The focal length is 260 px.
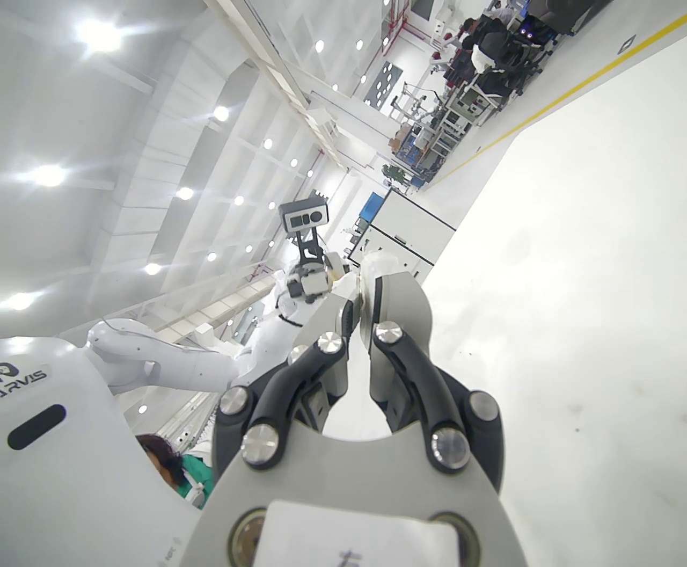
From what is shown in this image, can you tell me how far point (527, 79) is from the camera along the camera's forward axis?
4105 millimetres

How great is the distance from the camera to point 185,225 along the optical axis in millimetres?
4294

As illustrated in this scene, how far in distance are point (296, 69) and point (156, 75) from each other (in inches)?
108.03

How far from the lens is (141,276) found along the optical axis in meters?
3.997

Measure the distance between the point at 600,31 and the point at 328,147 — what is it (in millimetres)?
5183

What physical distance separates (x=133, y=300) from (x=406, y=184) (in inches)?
250.90

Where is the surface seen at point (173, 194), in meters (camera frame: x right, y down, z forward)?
(-2.624, -1.142, 3.715)

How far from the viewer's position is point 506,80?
424.3 cm

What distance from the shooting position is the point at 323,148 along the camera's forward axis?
6.703 meters

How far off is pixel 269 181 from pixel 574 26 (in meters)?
5.673

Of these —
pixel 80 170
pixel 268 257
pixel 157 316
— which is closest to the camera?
pixel 80 170

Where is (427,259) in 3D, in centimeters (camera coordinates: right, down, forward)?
(89.0, -11.8, 285.6)

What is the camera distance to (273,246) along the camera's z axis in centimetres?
698.6

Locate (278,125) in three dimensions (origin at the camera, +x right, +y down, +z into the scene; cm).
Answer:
(-141.7, -296.1, 516.5)

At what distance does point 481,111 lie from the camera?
5.390 meters

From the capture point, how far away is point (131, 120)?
2.705 meters

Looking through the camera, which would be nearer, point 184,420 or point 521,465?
point 521,465

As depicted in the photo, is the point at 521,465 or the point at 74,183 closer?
the point at 521,465

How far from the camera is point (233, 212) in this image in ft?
17.342

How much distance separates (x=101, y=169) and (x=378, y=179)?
18.274 ft

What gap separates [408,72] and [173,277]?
7.360m

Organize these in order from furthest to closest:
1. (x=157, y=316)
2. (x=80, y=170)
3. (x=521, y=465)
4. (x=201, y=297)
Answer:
(x=201, y=297), (x=157, y=316), (x=80, y=170), (x=521, y=465)
